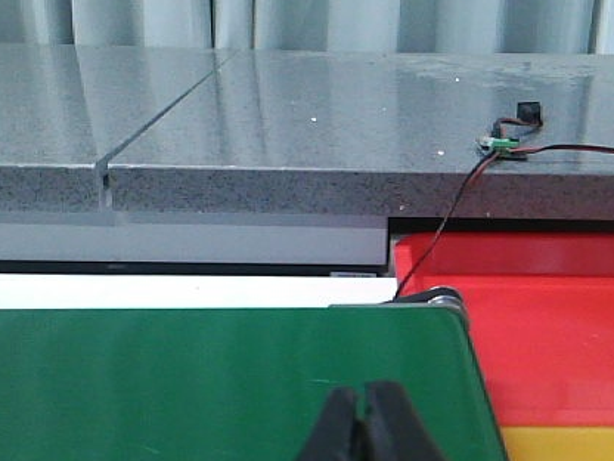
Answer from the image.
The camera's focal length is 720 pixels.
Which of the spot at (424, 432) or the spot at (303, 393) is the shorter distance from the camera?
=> Should be the spot at (424, 432).
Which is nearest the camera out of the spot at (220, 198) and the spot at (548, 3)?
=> Pretty sure it's the spot at (220, 198).
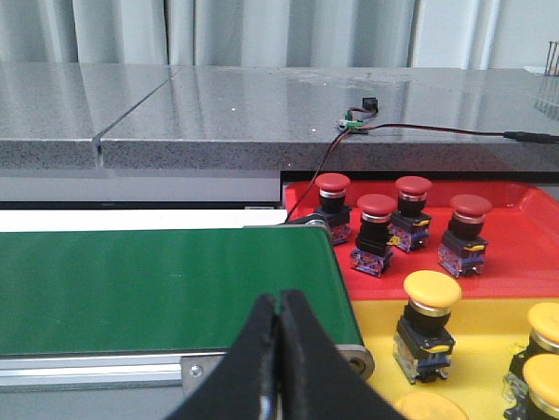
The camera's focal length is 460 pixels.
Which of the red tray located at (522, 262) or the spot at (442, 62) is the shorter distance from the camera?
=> Should be the red tray located at (522, 262).
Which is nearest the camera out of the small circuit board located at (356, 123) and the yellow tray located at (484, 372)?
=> Pretty sure it's the yellow tray.
